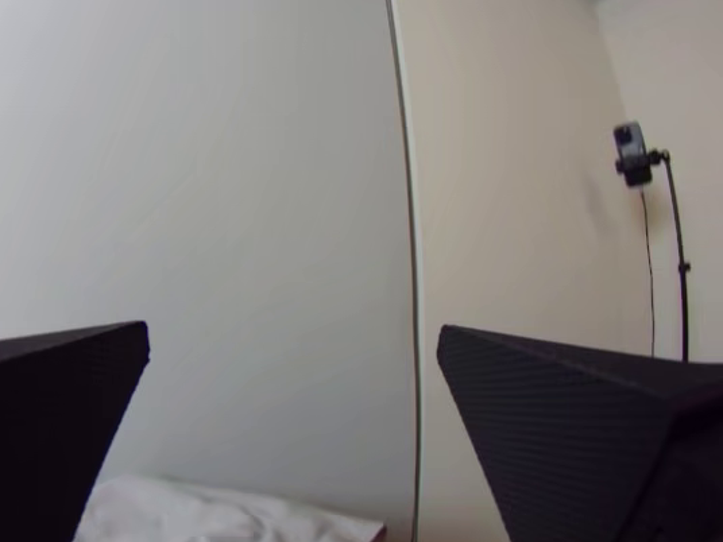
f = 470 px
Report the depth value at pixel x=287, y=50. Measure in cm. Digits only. 69.8
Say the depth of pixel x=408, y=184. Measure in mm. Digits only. 793
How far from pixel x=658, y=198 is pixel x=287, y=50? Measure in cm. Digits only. 120.4
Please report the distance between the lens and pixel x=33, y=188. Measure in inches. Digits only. 19.2
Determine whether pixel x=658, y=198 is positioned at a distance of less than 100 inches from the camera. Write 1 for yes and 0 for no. 1
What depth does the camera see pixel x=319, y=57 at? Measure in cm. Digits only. 72.6
